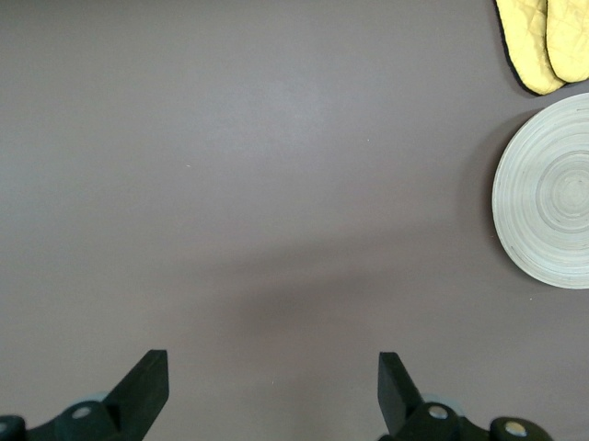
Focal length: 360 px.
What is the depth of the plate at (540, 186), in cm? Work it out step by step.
True size ≈ 26.3 cm
Edge pixels: (540, 111), (540, 280)
Size in the image = 280 - 111 = 169 px
Depth = focal length × true size / size in the image = 360 × 26.3 / 169 = 56.0 cm
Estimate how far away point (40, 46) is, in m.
0.520
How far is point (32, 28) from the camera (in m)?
0.516
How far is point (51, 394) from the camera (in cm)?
60.3
